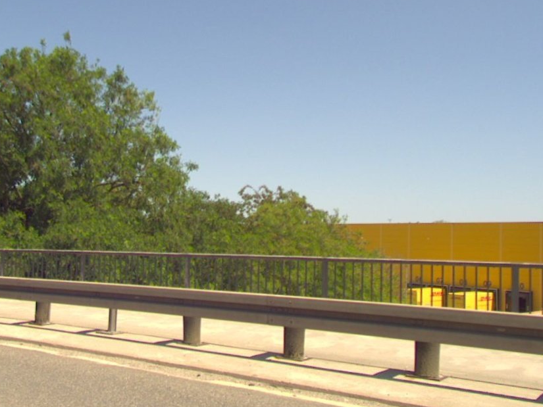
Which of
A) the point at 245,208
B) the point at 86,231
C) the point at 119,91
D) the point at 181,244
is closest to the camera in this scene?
the point at 86,231

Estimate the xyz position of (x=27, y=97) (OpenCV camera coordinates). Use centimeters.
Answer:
(-835, -357, 2164)

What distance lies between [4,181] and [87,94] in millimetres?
4521

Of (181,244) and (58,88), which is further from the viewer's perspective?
(181,244)

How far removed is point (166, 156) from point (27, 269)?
8499 mm

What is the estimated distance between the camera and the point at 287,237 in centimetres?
3002

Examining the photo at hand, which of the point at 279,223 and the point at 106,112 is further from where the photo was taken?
the point at 279,223

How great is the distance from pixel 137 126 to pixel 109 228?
644 cm

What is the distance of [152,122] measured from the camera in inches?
957

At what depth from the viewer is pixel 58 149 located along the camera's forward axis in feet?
63.3

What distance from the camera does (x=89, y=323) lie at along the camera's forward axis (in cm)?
979

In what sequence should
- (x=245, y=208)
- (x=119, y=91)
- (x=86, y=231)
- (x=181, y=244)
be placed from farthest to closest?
1. (x=245, y=208)
2. (x=119, y=91)
3. (x=181, y=244)
4. (x=86, y=231)

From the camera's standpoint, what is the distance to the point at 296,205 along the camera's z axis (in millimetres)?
34690

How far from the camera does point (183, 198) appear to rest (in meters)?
24.1

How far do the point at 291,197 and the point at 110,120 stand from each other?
1847cm

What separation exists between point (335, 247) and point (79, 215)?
1968 cm

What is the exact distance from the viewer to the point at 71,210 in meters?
19.4

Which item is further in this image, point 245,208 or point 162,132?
point 245,208

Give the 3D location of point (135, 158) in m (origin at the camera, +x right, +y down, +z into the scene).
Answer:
(-4.94, -1.60, 23.42)

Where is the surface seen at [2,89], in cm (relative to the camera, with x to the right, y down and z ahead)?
(-790, -331, 1839)

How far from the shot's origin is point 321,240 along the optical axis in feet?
115

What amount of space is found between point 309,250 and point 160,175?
10318 millimetres

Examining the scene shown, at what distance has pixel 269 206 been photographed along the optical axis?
37.9m
